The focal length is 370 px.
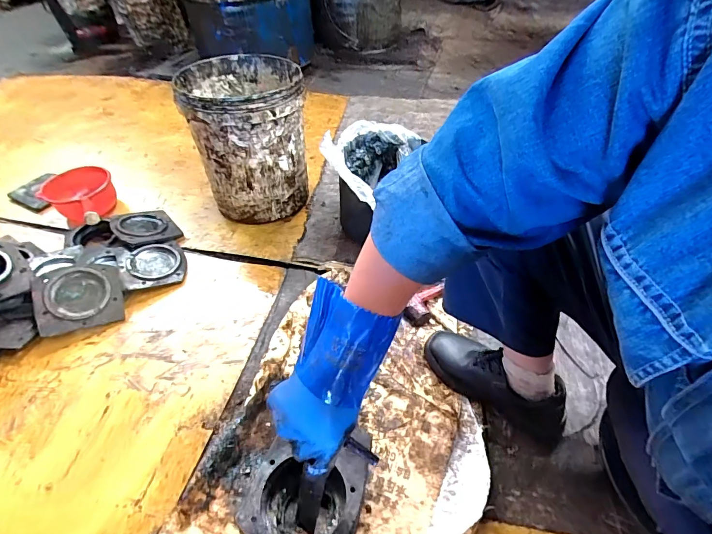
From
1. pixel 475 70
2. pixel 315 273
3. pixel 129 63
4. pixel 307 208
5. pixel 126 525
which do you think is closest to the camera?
pixel 126 525

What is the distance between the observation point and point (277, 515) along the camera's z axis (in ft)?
1.820

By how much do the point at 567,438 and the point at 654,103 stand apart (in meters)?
0.623

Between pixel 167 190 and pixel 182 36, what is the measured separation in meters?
1.123

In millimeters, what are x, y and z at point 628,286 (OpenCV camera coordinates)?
(162, 11, 221)

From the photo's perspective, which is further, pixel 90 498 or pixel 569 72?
pixel 90 498

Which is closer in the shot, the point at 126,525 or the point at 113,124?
the point at 126,525

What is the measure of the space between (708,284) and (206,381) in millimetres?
755

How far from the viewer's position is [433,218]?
0.302m

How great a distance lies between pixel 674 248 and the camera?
0.647ft

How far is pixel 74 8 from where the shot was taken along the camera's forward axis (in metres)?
2.035

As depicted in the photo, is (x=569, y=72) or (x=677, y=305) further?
(x=569, y=72)

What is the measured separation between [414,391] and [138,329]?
0.615 m

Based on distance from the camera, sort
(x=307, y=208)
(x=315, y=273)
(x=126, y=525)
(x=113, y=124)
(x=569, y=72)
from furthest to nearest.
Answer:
(x=113, y=124)
(x=307, y=208)
(x=315, y=273)
(x=126, y=525)
(x=569, y=72)

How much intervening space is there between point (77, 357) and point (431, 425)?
0.739 m

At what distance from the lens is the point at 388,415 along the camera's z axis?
67.2 cm

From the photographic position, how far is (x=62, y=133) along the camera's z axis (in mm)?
1418

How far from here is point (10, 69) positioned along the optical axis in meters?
2.021

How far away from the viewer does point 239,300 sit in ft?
2.852

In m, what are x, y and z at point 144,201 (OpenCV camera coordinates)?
(-0.652, -0.202, 1.145)

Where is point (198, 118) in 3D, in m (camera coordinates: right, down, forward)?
(-0.354, -0.332, 0.832)

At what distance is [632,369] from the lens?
0.219m

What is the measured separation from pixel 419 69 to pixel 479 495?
162.0cm
